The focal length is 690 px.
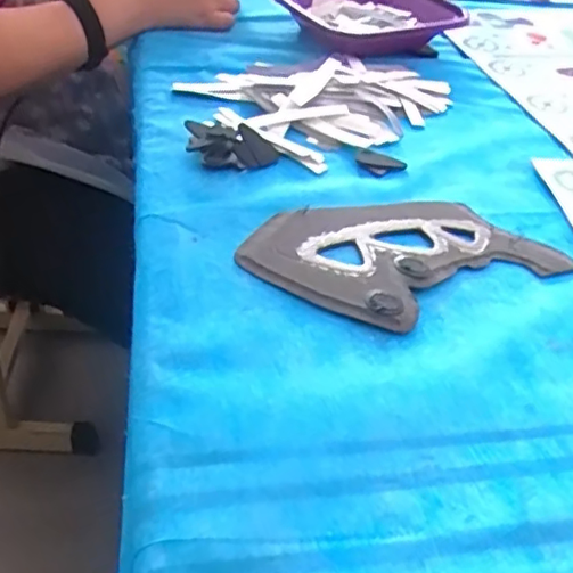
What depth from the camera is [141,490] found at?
0.32 meters

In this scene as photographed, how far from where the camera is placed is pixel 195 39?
712mm

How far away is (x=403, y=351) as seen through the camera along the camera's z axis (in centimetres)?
40.1

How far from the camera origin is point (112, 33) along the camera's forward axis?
78.6cm

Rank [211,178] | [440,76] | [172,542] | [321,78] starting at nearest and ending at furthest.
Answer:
[172,542] → [211,178] → [321,78] → [440,76]

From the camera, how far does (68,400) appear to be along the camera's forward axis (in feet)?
4.23

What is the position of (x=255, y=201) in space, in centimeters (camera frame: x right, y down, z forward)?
(-2.3, -6.3, 50.2)

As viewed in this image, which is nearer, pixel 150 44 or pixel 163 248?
pixel 163 248

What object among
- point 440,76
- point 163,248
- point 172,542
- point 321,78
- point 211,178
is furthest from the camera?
point 440,76

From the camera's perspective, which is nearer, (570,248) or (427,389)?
(427,389)

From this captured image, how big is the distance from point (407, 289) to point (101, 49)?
483 millimetres

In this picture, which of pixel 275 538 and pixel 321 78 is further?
pixel 321 78

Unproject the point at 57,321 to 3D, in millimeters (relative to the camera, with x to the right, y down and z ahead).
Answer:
(-471, 73, 1397)

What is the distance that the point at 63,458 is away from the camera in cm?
116.8

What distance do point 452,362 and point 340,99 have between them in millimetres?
307

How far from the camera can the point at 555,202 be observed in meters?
0.55

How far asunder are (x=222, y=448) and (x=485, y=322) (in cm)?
18.8

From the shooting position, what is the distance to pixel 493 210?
1.726 ft

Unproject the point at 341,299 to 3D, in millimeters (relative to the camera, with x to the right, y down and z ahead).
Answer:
(34, 8, 424)

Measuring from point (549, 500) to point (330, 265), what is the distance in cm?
18.8

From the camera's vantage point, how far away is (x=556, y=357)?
1.353 ft

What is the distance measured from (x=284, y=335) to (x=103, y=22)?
527 millimetres

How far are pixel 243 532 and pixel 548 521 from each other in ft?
0.47
